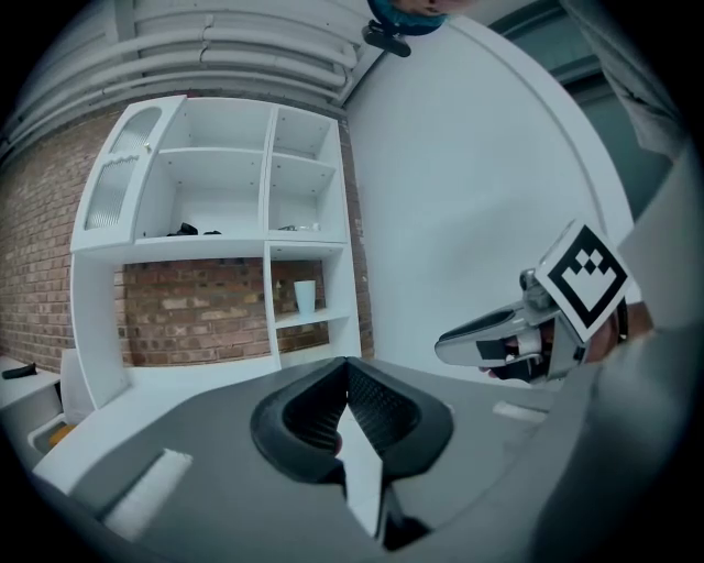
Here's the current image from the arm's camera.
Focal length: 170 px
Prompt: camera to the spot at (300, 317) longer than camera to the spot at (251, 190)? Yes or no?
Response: No.

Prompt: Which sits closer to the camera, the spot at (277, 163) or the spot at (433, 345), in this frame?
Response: spot at (277, 163)

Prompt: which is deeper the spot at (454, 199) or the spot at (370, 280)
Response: spot at (370, 280)

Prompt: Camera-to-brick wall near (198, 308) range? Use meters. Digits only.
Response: 0.58

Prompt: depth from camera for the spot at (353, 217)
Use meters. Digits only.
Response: 1.06

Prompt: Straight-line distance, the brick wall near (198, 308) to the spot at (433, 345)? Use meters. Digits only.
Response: 1.09

